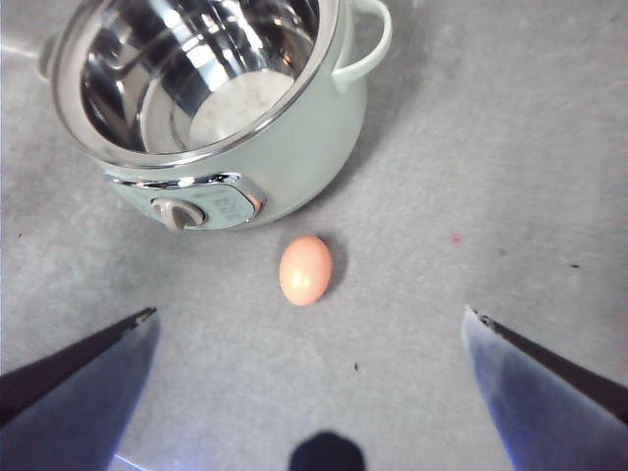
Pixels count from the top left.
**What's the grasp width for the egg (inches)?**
About 1.7 in across.

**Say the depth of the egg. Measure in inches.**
13.8 in, roughly.

